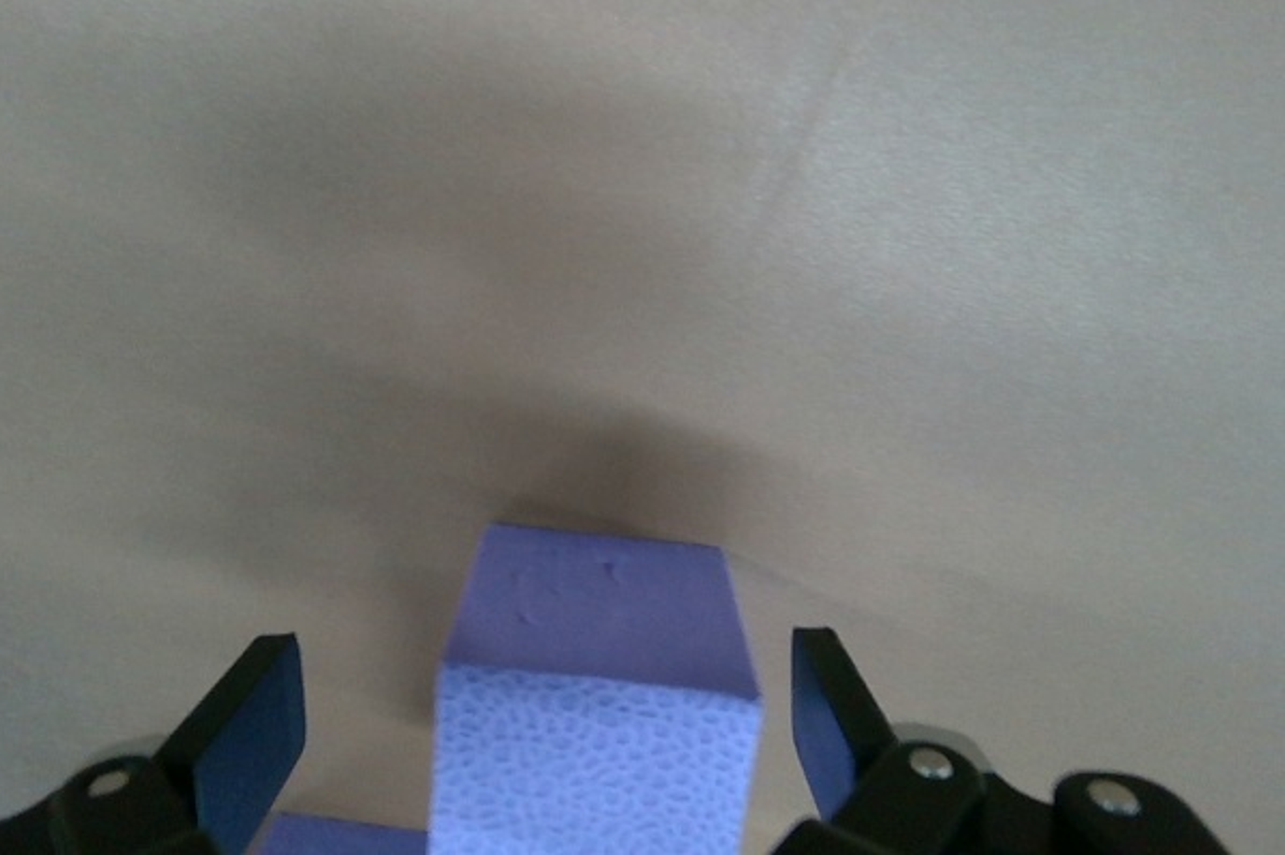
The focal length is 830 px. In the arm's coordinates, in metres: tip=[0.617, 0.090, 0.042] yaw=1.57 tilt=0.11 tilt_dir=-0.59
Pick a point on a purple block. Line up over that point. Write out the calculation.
Purple block: pixel (600, 692)
Going straight down, the gripper lands at: (547, 645)
Error right in the picture ≈ 0.011 m
Error up in the picture ≈ -0.004 m
Picture right, in the arm's axes = (cos(yaw), sin(yaw)) = (cos(1.57), sin(1.57)) = (0.001, 1.000)
Picture up, in the arm's axes = (-sin(yaw), cos(yaw)) = (-1.000, 0.001)
Move = error right * picture right + error up * picture up = 0.011 * (0.001, 1.000) + (-0.004) * (-1.000, 0.001) = (0.004, 0.011) m
Target = tip + move = (0.617, 0.090) + (0.004, 0.011) = (0.621, 0.101) m
Length of the move = sqrt(0.004^2 + 0.011^2) = 0.012 m
Lined up before the move (within 0.02 m)? 0.012 < 0.02, so yes
